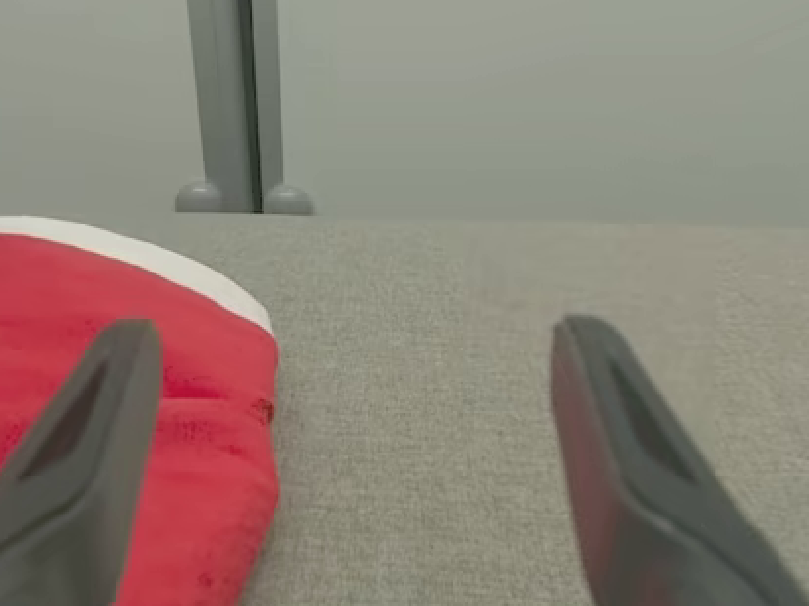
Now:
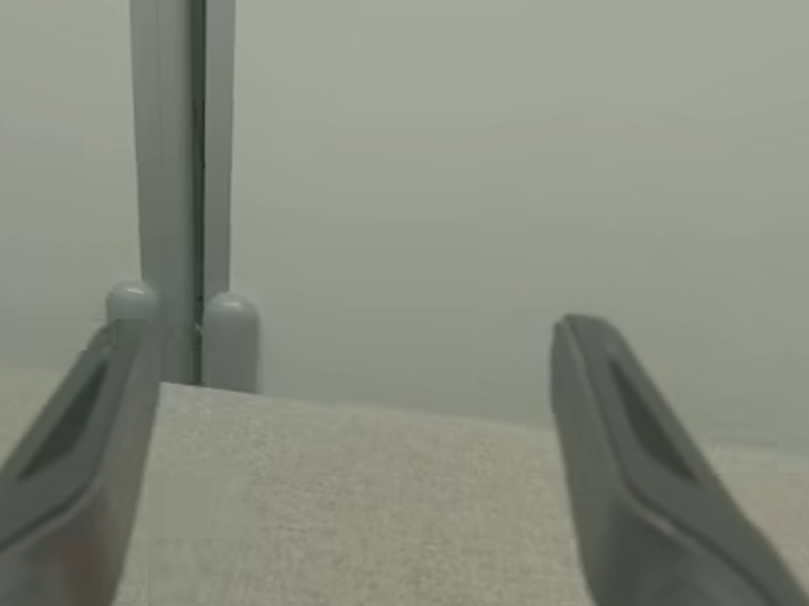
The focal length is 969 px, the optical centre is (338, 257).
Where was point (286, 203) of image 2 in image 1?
[330, 95]
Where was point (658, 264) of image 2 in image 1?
[666, 117]
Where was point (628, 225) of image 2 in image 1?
[636, 83]
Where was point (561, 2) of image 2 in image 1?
out of view
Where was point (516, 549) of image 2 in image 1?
[562, 268]
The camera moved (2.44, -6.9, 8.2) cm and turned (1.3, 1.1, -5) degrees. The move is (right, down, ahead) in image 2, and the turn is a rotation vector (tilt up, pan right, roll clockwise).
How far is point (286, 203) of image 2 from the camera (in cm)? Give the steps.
Same point in image 1: (330, 95)
Lens distortion: small
Without the rotation = (330, 95) rotated by (-1.3, -1.1, 5) degrees = (325, 117)
Parallax in y = 117 - 203 = -86 px
Pixels from centre = 117 - 257 = -140 px
Depth = (focal length * move down - pixels from centre * move ahead) / parallax = (969 * (-6.9) - (-140) * 8.2) / (-86) = (-6686.1 - (-1148)) / (-86) = -5538.1 / (-86) = 64.4 cm
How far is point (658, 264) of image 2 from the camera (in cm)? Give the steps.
Same point in image 1: (666, 117)
Lens distortion: small
Without the rotation = (666, 117) rotated by (-1.3, -1.1, 5) degrees = (654, 168)
Parallax in y = 168 - 264 = -96 px
Pixels from centre = 168 - 257 = -89 px
Depth = (focal length * move down - pixels from centre * move ahead) / parallax = (969 * (-6.9) - (-89) * 8.2) / (-96) = (-6686.1 - (-729.8)) / (-96) = -5956.3 / (-96) = 62.0 cm
